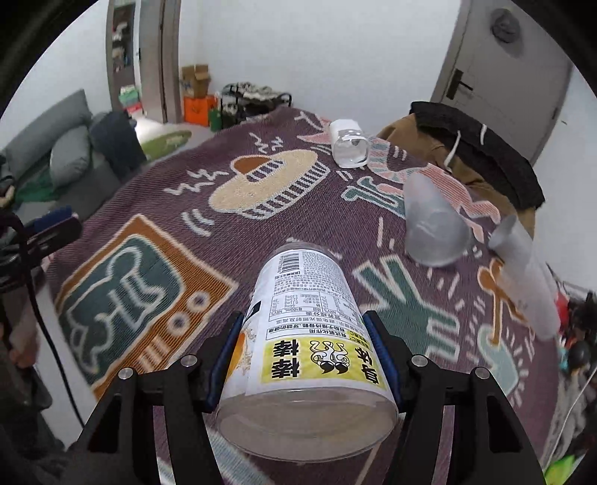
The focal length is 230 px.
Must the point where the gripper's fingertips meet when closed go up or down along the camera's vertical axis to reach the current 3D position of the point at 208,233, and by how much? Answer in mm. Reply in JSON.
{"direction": "up", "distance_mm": 63}

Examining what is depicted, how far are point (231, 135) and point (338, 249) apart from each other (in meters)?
0.279

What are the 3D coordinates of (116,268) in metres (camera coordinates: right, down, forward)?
(-0.210, 0.014, 0.198)

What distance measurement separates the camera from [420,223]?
23.2 centimetres

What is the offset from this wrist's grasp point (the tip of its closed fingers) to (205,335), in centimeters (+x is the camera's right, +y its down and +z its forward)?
(-8.5, 3.3, 5.0)

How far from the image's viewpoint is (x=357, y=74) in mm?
1193

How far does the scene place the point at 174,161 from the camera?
282mm

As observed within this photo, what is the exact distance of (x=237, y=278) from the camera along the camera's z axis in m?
0.220

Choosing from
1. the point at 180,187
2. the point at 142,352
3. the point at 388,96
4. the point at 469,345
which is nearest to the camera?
the point at 142,352

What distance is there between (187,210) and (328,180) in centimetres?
21.3

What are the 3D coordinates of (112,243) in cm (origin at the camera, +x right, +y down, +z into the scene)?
(-23.7, -1.7, 21.5)

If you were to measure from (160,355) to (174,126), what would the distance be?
276.7 cm

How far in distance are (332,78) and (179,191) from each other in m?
1.622

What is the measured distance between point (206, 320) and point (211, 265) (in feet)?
0.197

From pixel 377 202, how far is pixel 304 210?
0.387 ft

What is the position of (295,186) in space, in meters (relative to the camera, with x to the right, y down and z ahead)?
(-0.010, -0.101, 0.322)

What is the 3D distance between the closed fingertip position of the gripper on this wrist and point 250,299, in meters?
0.093

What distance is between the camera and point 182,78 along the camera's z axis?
5.449 feet

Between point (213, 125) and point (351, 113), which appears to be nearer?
point (351, 113)

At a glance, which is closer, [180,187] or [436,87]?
[180,187]

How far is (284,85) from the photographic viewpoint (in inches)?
58.57

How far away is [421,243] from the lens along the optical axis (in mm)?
248

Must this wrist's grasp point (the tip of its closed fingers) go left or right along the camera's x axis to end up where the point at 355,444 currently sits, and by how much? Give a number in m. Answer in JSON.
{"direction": "right", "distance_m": 0.018}

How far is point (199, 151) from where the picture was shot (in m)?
0.306

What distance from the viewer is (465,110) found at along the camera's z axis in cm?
97.9

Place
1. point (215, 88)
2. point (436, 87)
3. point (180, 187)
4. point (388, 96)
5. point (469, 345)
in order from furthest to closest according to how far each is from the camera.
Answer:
point (215, 88), point (388, 96), point (436, 87), point (180, 187), point (469, 345)

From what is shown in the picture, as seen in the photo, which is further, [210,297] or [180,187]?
[180,187]
